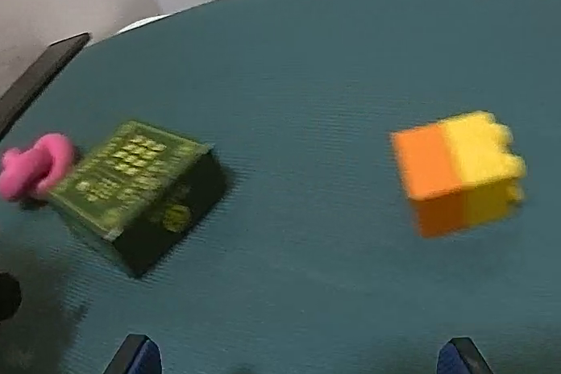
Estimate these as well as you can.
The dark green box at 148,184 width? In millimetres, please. Approx. 64 mm.
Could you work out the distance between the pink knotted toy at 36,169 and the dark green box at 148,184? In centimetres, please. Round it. Approx. 11 cm.
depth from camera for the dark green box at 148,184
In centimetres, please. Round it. Approx. 21 cm.
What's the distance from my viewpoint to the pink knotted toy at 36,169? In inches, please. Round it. Approx. 11 in.
